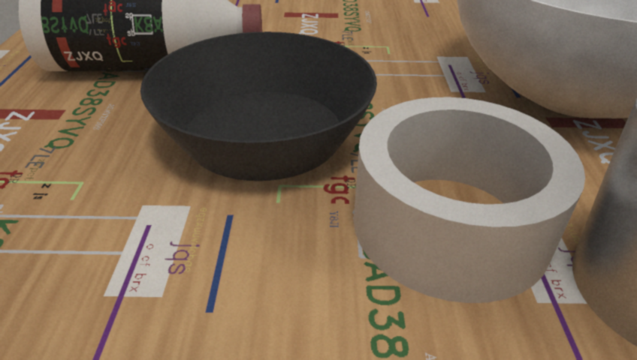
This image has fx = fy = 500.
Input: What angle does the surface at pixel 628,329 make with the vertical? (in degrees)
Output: 4°
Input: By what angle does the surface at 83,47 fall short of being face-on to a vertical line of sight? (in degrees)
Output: 84°
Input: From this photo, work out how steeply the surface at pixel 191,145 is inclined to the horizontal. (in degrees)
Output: 66°
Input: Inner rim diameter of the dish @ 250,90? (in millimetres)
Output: 139 millimetres
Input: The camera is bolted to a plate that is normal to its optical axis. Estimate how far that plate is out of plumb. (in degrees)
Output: 39°
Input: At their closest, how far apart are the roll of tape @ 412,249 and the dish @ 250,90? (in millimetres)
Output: 14 millimetres
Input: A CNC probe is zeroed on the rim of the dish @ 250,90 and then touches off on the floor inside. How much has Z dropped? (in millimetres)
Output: 38 millimetres
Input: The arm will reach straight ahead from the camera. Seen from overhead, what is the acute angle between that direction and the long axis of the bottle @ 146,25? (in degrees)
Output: 87°
